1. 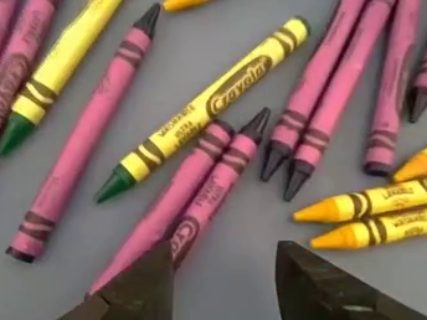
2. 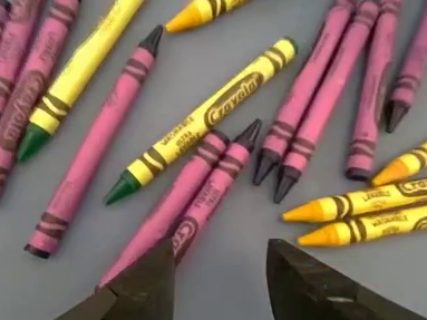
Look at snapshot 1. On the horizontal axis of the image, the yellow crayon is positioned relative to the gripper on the right.
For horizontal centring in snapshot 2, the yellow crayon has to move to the left.
